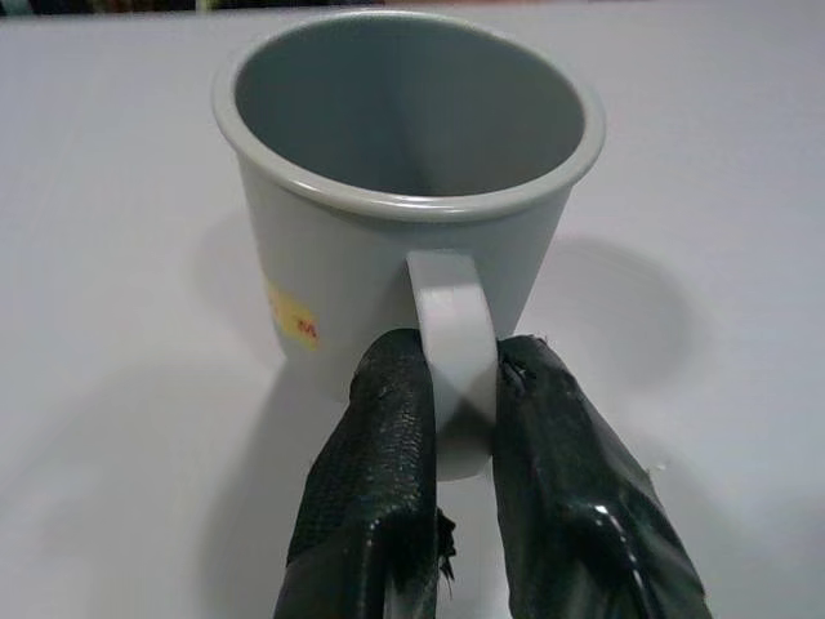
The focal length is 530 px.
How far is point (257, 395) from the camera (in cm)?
18.6
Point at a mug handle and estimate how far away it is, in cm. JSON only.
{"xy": [446, 324], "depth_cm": 8.2}
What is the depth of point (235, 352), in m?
0.20
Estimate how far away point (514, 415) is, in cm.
7.0
